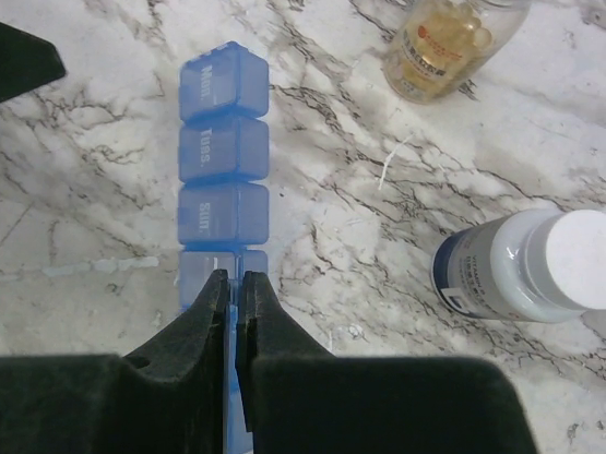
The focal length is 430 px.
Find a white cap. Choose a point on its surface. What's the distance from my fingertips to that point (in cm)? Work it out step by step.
Where the fingertips would meet: pixel (238, 279), depth ≈ 14.9 cm
White cap: pixel (566, 249), depth ≈ 16.1 cm
Forward = object depth - fingertip depth = 16.1 - 14.9 = 1.2 cm
Right of the fingertips ≈ 12.4 cm
Down from the fingertips ≈ -1.0 cm
Total distance = √(forward² + right² + down²) = √(1.2² + 12.4² + (-1.0)²) = 12.5 cm
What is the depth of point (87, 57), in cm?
25.6
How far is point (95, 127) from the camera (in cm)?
24.8
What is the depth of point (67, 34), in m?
0.26
